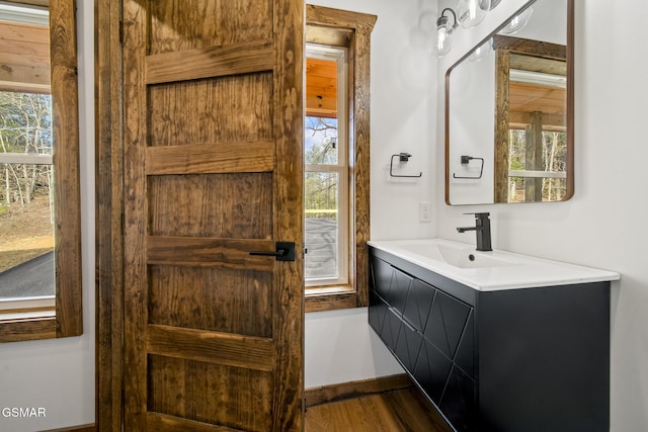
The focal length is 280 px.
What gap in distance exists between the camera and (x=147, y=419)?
1.29 metres

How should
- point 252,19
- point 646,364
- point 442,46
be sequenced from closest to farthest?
1. point 646,364
2. point 252,19
3. point 442,46

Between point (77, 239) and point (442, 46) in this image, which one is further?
point (442, 46)

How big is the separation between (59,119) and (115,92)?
31cm

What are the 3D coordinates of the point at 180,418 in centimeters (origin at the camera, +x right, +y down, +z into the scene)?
(-64, 91, 126)

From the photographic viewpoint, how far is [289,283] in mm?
1182

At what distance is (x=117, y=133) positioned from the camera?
1.31 m

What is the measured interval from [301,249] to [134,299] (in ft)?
2.68

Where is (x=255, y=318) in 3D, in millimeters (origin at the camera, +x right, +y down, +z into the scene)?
(-298, 446, 1225)

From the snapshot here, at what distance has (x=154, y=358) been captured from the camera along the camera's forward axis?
50.8 inches

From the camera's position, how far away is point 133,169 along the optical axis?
1.28 meters

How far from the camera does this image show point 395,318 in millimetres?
1401

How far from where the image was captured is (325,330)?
5.64 feet

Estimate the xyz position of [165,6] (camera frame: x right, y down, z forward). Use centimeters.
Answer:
(-72, -95, 127)

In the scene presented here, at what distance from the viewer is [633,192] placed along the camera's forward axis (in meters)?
0.89

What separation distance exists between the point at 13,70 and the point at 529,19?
2.42m

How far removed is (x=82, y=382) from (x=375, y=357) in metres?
1.57

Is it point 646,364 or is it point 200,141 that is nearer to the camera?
point 646,364

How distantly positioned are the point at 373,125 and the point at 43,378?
217cm

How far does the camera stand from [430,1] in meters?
1.82

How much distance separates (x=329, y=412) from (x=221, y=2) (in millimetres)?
2153

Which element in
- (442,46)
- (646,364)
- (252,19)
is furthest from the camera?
(442,46)

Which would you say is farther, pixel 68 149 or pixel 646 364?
pixel 68 149
